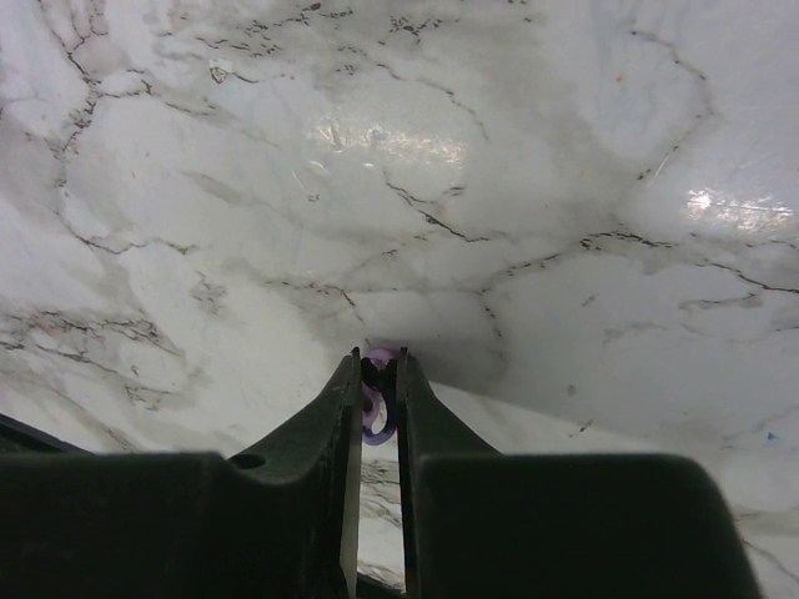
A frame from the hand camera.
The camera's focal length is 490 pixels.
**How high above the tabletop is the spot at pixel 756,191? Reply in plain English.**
Its height is 0 mm.

